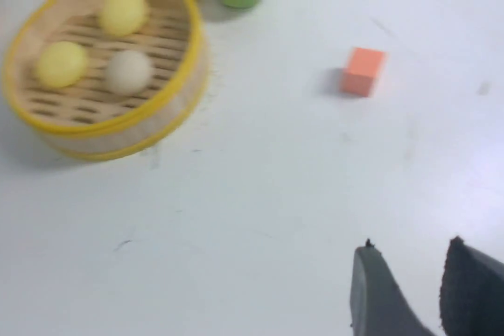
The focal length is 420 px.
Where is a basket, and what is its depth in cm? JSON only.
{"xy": [122, 134], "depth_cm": 45.3}
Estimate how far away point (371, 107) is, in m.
0.456
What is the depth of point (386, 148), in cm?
43.6
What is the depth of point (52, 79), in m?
0.482
